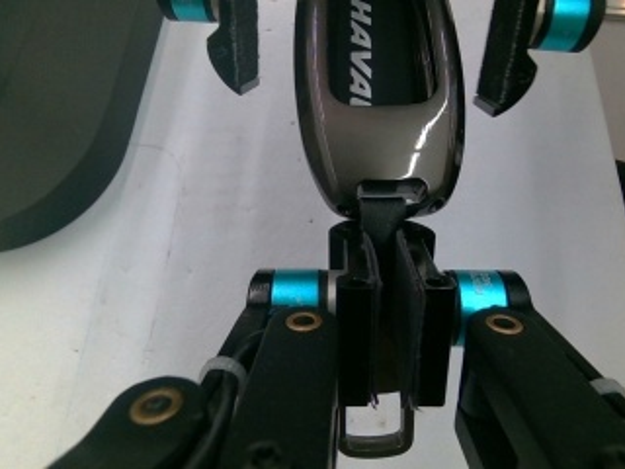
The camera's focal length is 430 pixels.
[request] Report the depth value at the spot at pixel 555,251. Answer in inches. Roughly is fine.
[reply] About 9 inches.
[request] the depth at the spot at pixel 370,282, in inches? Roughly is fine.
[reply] About 3 inches.
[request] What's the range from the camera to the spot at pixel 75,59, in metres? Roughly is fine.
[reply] About 0.30 metres.
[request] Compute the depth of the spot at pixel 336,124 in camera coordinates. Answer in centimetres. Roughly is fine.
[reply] About 10 centimetres.
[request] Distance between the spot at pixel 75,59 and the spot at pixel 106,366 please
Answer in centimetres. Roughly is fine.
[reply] About 21 centimetres.
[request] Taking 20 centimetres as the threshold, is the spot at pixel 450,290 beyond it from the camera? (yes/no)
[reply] No.
